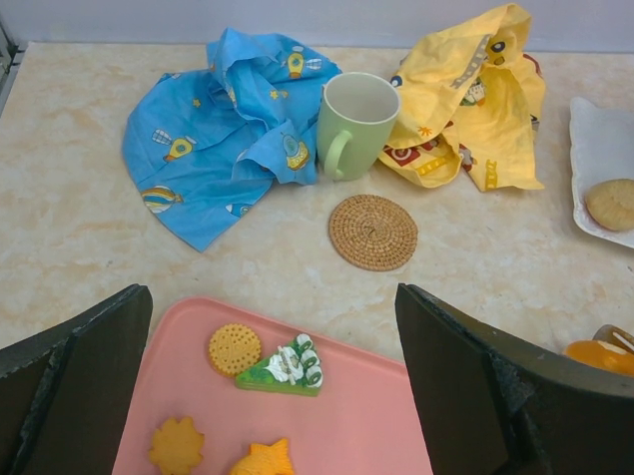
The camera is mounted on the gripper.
**Question:** Reading the camera's view from left to right, is the gripper reached after the green mug?
**Answer:** no

**Question:** Which way should the gripper move sideways to bump into the green mug, right or left, from the camera's view?
**Answer:** right

